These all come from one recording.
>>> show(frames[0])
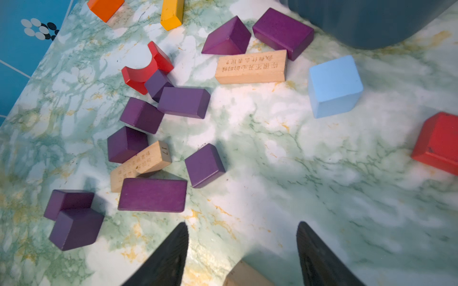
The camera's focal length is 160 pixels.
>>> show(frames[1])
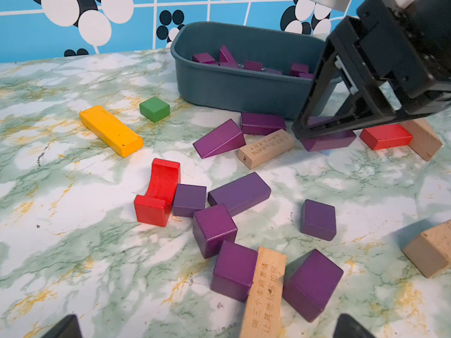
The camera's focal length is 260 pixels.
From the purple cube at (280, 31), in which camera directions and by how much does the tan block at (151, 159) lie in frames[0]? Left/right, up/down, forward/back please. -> 0.137 m to the left, 0.123 m down and 0.010 m forward
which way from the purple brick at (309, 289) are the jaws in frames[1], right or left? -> left
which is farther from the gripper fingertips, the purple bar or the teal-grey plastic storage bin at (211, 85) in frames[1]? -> the teal-grey plastic storage bin
